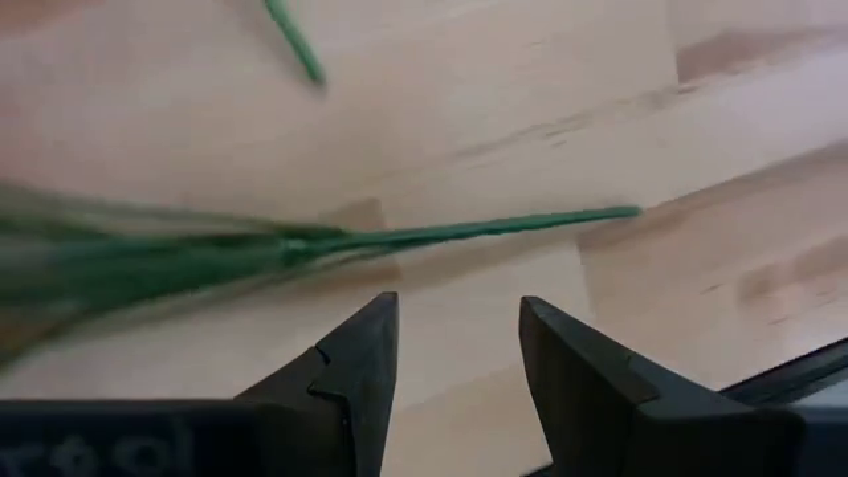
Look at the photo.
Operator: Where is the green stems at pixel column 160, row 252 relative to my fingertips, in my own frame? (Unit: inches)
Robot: left 3.7 inches, up 0.2 inches, forward 1.1 inches
